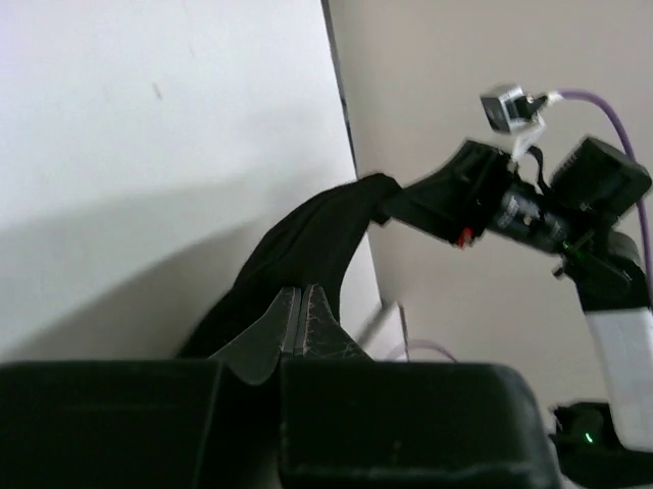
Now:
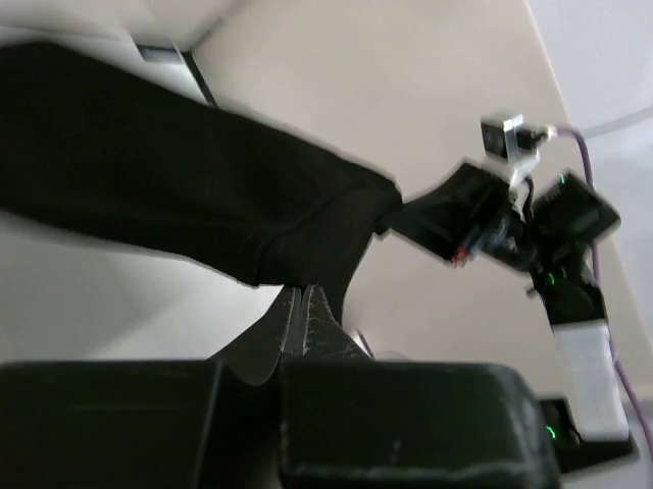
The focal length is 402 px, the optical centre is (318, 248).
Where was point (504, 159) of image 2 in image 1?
moved
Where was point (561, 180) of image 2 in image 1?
moved
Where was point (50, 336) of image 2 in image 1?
[116, 273]
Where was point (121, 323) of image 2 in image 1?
[188, 267]
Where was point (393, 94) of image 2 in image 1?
[541, 68]
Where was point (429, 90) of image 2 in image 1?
[588, 77]
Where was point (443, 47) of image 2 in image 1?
[634, 27]
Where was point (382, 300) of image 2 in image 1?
[435, 283]
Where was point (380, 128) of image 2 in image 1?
hidden
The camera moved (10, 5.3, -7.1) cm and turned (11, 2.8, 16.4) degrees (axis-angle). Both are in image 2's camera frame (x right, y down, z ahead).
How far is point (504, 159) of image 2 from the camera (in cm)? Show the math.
Match in image 1: it moved, so can't triangulate
Estimated depth ≈ 40.3 cm
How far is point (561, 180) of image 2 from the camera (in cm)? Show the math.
Match in image 1: it moved, so can't triangulate
Estimated depth ≈ 41.1 cm
